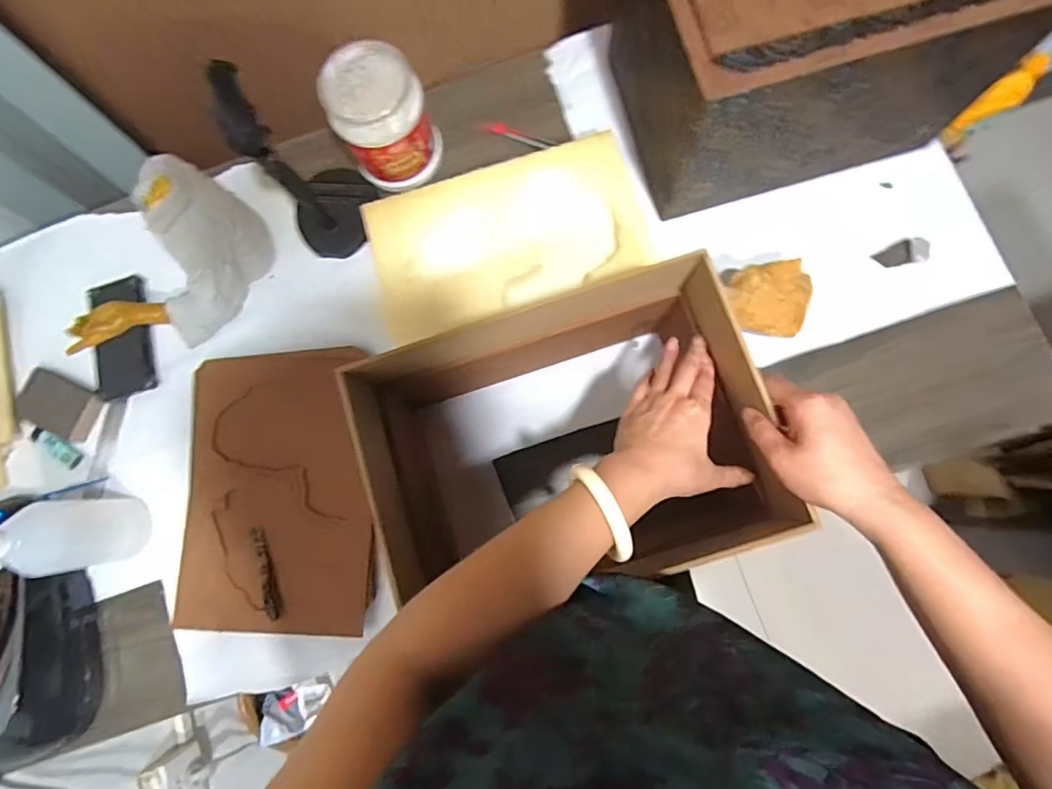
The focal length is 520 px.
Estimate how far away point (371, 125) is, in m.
0.588
